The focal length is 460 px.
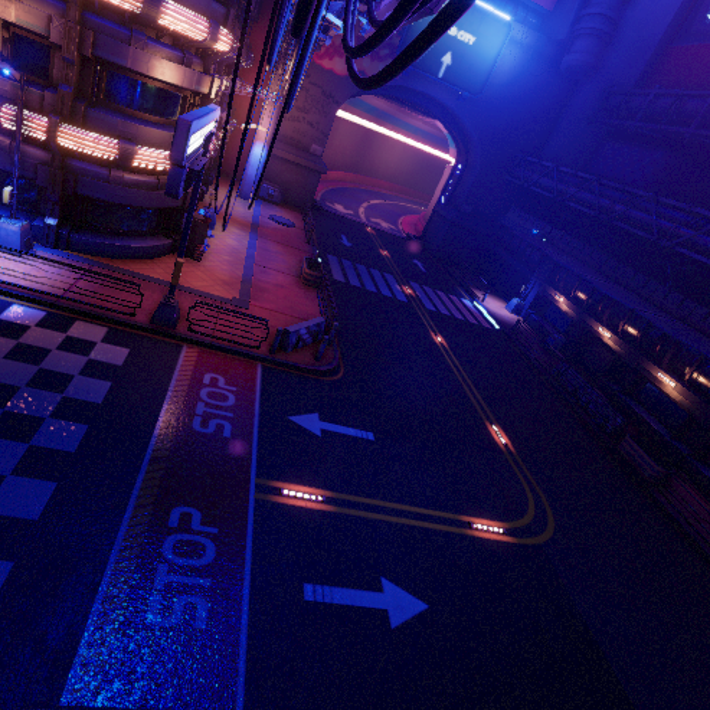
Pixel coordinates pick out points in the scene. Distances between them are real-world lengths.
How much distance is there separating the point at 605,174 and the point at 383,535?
35386 millimetres

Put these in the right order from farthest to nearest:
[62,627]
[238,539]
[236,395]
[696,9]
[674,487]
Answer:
[696,9] > [674,487] > [236,395] > [238,539] > [62,627]

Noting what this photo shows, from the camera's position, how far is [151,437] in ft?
37.9

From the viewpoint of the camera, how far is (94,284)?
634 inches

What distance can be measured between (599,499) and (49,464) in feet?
57.8

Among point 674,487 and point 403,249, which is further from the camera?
point 403,249

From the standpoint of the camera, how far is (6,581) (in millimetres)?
7725

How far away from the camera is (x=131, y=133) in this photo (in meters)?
16.0

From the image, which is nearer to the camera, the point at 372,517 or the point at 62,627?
the point at 62,627

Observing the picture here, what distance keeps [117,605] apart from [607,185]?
35.7 metres

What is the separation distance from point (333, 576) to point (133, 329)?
33.4 ft

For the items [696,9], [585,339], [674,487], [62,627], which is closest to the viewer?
[62,627]

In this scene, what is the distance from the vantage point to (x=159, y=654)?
7.78 m

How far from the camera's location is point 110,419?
11.5 m

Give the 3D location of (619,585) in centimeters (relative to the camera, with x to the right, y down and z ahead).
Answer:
(760, 659, 1393)

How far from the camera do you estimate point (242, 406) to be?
14.0 m

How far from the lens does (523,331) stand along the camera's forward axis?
106 feet

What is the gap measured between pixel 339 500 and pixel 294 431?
2.65m

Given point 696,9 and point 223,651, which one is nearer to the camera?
point 223,651

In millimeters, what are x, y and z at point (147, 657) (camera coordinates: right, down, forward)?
(-3409, 4925, 7676)

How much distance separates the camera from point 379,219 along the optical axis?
49.6m

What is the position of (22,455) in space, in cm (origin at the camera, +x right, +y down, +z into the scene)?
(-713, 213, 971)

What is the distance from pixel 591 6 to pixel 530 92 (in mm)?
6448
